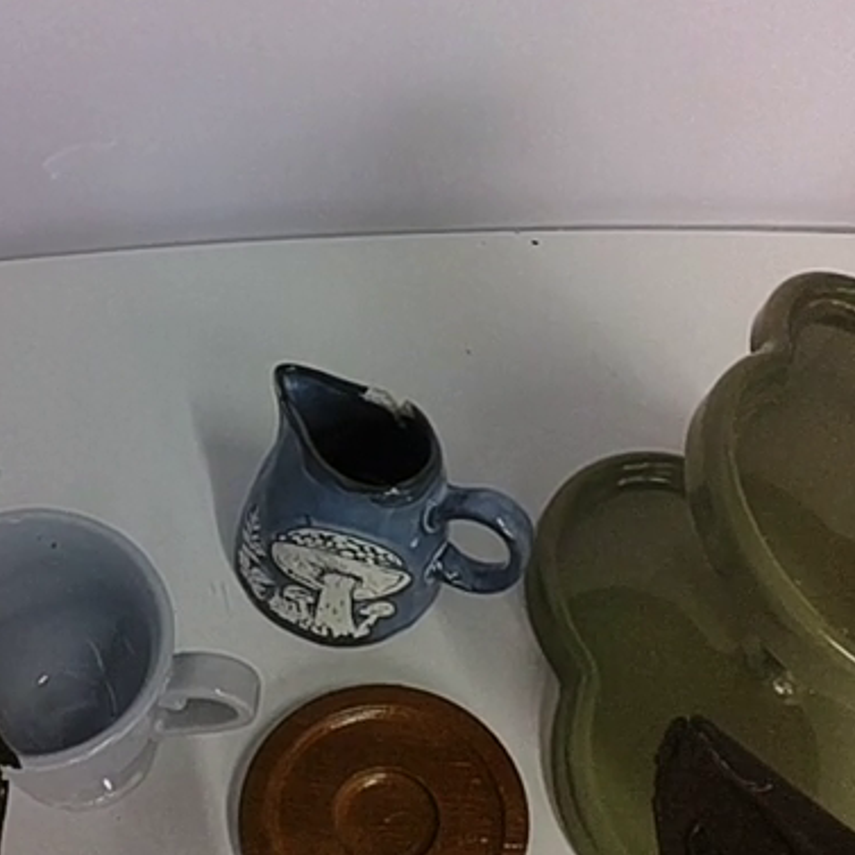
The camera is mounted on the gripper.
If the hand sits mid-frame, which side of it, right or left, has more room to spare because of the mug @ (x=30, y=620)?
right
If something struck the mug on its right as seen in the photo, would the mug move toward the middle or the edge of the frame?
the edge
